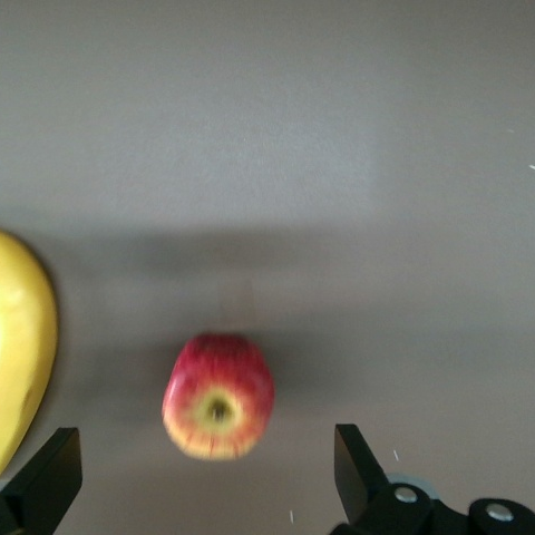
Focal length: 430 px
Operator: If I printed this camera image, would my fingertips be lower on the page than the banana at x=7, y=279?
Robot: yes
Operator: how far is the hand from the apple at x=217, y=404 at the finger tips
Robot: 8 centimetres
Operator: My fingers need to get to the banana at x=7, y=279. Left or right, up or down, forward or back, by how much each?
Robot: 13 centimetres to the left, 5 centimetres up, 11 centimetres forward
